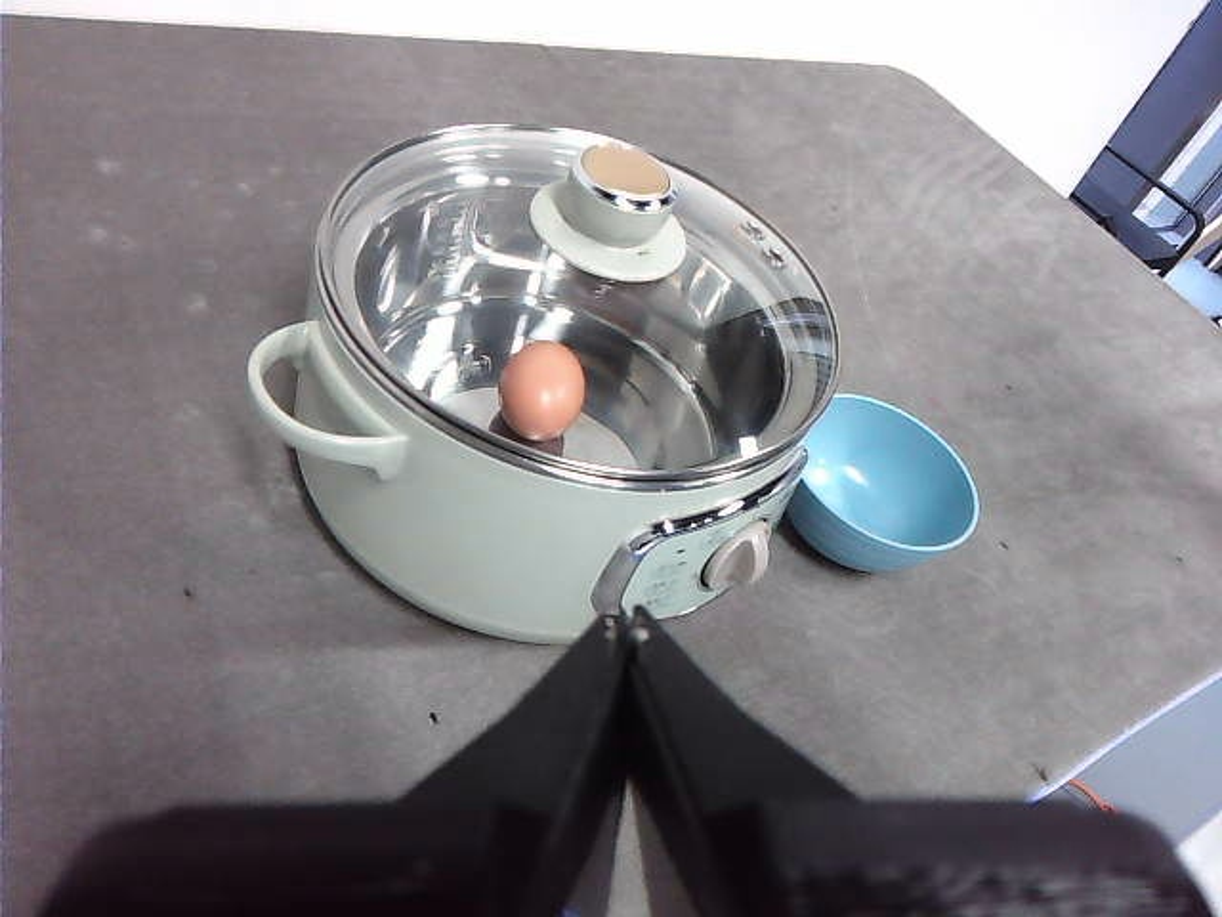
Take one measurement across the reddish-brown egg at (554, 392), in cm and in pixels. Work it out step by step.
Physical span ≈ 4.2 cm
Endpoints: (499, 392), (585, 392)
Span in the image = 585 − 499 = 86 px
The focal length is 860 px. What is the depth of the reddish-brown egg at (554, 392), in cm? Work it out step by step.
Depth = focal length × physical span ÷ span in the image = 860 × 4.2 ÷ 86 = 42.0 cm
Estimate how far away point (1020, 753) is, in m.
0.46
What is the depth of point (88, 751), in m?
0.33
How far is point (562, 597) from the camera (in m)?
0.36
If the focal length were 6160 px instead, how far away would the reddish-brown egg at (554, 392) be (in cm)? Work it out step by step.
Depth = focal length × physical span ÷ span in the image = 6160 × 4.2 ÷ 86 = 300.8 cm
